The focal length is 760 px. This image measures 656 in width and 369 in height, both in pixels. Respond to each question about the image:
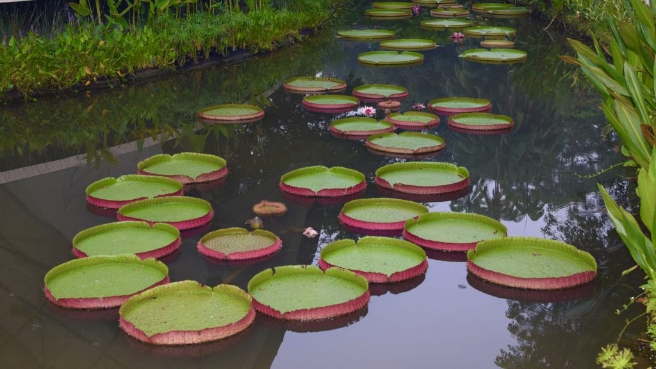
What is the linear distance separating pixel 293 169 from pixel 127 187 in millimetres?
1153

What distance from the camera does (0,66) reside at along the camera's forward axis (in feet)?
20.9

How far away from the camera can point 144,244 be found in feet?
12.2

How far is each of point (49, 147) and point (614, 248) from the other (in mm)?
3920

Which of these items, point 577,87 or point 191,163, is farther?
point 577,87

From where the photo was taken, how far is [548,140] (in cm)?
583

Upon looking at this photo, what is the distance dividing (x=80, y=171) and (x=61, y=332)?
219 centimetres

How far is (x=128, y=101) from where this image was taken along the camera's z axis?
677cm

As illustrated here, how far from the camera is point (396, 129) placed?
6062 millimetres

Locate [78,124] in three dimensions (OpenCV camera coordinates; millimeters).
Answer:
(-1996, -479, 6098)

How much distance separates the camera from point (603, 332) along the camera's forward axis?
307 centimetres

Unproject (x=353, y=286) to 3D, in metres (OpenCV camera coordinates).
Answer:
(0.11, 0.44, 3.28)

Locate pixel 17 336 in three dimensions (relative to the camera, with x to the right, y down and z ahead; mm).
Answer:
(-1243, 607, 3051)

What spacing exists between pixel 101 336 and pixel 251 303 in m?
0.60

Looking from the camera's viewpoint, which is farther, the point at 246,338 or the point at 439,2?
the point at 439,2

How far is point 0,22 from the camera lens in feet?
22.8

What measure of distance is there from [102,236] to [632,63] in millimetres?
3077

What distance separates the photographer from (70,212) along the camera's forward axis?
4.33 meters

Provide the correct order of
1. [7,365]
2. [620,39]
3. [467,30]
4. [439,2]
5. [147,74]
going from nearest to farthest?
[7,365] → [620,39] → [147,74] → [467,30] → [439,2]

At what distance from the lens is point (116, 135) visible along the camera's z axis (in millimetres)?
5879

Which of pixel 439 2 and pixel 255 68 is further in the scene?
pixel 439 2

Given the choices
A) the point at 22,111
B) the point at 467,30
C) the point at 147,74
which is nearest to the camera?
the point at 22,111

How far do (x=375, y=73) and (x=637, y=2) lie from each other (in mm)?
4647
